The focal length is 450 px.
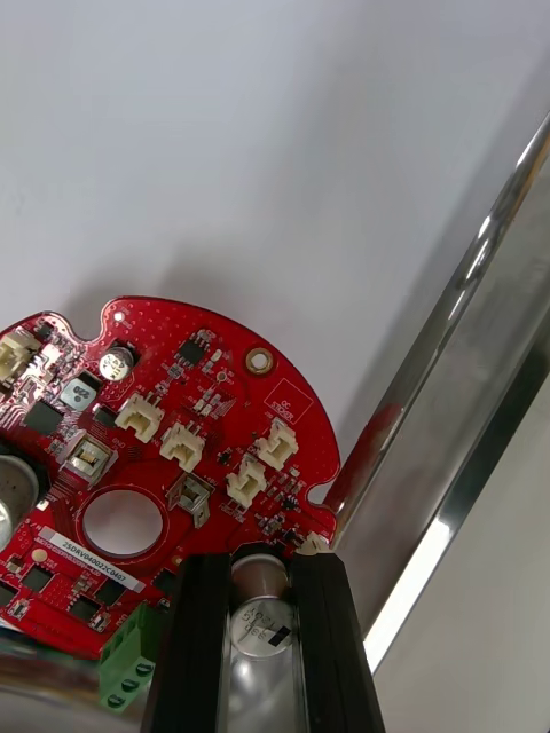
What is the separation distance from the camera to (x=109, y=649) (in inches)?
4.40

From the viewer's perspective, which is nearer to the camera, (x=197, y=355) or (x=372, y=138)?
(x=197, y=355)

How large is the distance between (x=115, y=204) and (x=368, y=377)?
0.089 meters

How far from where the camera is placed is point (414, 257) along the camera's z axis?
138 millimetres

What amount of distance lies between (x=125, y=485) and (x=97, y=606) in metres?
0.034

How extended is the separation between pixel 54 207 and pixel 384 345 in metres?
0.101

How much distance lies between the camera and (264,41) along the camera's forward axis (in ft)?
0.383

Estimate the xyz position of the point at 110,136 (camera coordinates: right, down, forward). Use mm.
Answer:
(-39, -55, 113)

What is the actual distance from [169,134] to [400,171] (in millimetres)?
67

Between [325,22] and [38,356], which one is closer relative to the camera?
[38,356]

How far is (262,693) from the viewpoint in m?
0.141

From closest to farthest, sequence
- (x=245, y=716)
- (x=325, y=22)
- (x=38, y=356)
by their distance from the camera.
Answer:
(x=38, y=356) → (x=325, y=22) → (x=245, y=716)

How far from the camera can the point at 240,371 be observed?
3.99 inches

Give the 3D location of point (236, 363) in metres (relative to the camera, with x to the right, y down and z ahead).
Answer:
(-0.006, 0.002, 0.101)

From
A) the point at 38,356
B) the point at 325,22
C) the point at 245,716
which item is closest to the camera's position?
the point at 38,356

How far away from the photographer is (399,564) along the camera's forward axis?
125 mm

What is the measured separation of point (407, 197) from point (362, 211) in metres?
0.015

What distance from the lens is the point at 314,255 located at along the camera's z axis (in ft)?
0.429

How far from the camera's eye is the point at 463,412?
0.413 ft

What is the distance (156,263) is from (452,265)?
0.091 m

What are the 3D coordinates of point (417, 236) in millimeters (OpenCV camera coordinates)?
(47, -36, 137)

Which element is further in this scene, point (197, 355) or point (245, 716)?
point (245, 716)

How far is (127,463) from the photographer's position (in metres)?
0.104
